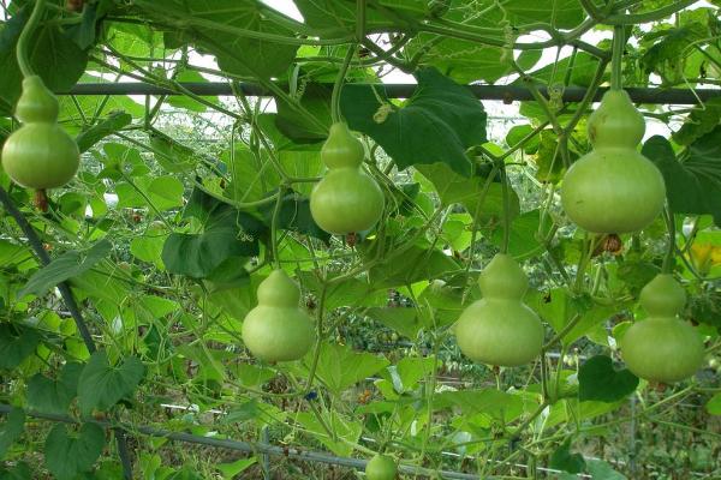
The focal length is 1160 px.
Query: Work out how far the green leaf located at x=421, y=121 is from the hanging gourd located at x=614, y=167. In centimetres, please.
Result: The Euclidean distance from the green leaf located at x=421, y=121 to the hanging gourd located at x=614, y=167 measures 27.4 cm.
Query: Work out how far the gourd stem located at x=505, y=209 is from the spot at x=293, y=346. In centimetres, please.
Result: The Euclidean distance from the gourd stem located at x=505, y=209 to the spot at x=293, y=346 measures 30.5 cm.
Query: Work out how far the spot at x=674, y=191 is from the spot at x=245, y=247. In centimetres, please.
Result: The Euclidean distance from the spot at x=674, y=191 to the spot at x=245, y=247 measures 67.4 cm.
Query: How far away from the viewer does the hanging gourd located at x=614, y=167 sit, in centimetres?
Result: The camera sees the hanging gourd located at x=614, y=167 at a depth of 112.2 cm.
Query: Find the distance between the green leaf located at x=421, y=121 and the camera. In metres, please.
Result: The green leaf located at x=421, y=121 has a depth from the camera of 1.322 m.
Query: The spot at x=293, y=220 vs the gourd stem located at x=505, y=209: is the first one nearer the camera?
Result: No.
